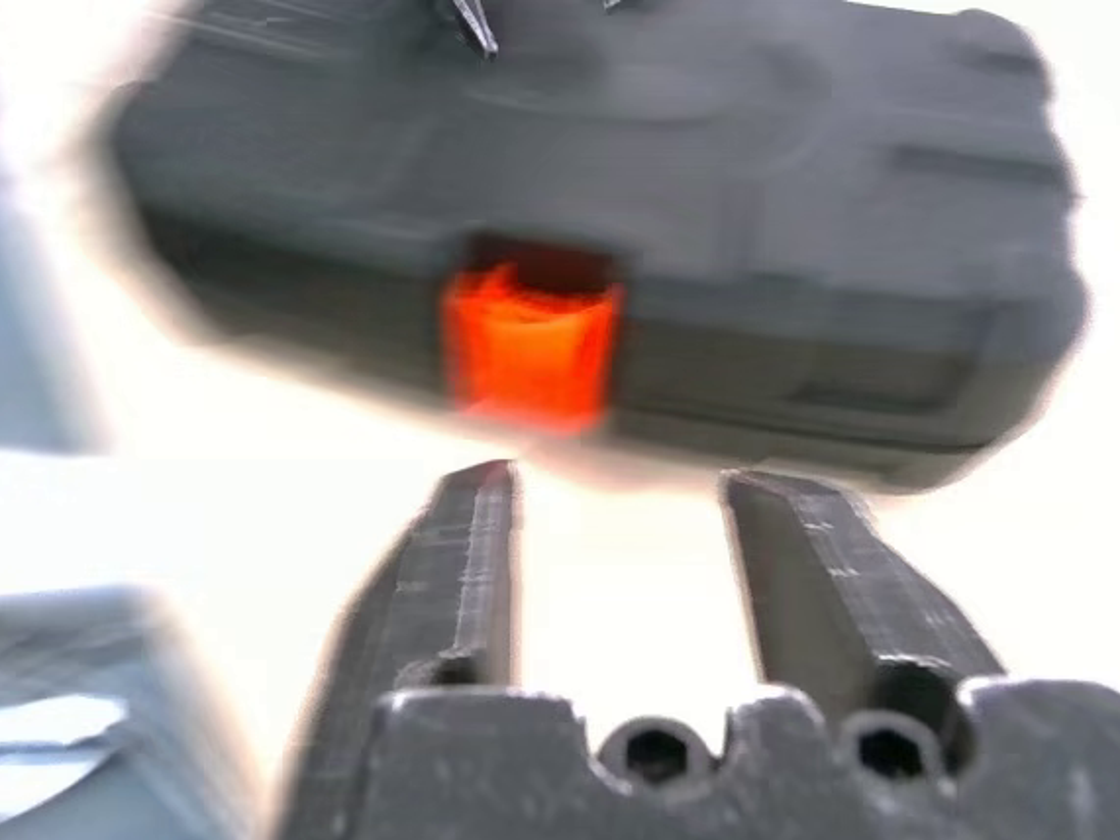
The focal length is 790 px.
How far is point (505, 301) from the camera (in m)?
0.166
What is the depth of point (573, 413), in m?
0.177
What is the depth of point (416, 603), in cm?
7.0
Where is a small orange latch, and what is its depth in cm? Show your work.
Pixel: (526, 352)
Edges: (446, 327), (609, 363)
Apparent span = √((609 - 446)² + (363 - 327)²) = 167 px
Real span ≈ 3.6 cm
Depth = focal length × real span / apparent span = 790 × 3.6 / 167 = 17.0 cm
